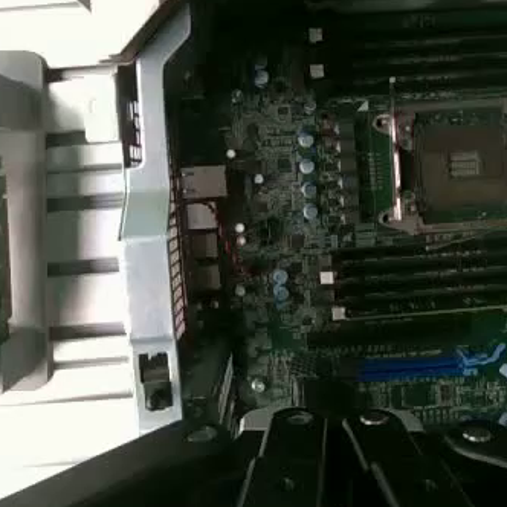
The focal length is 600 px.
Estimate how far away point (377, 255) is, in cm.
35.1
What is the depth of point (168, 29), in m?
0.215
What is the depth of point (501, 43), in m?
0.350
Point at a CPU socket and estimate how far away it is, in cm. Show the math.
Position in the image: (463, 151)
Edges: (452, 102), (461, 227)
Span in the image = √((461 − 452)² + (227 − 102)²) = 125 px
True span ≈ 7.3 cm
Depth = focal length × true span / span in the image = 600 × 7.3 / 125 = 35.0 cm
